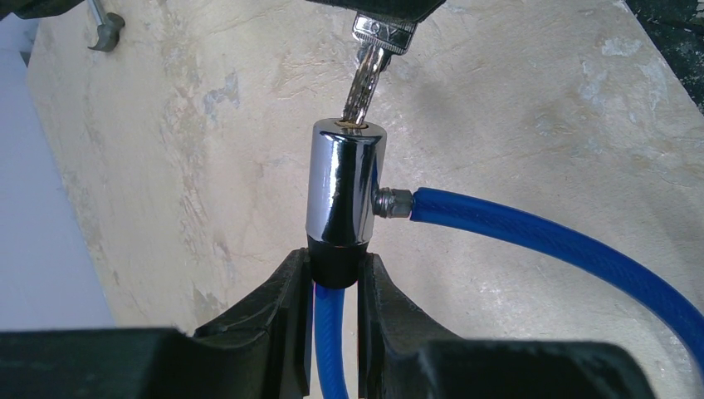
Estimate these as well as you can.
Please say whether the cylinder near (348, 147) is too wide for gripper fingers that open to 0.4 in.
Yep.
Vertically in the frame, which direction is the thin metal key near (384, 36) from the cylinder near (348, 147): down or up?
up
